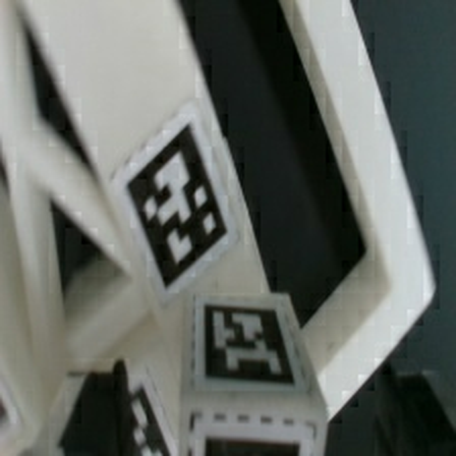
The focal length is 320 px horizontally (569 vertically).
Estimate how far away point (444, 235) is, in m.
0.211
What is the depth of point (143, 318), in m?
0.103
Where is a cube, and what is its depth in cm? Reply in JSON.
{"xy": [251, 385], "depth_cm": 6.9}
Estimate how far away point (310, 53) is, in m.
0.159
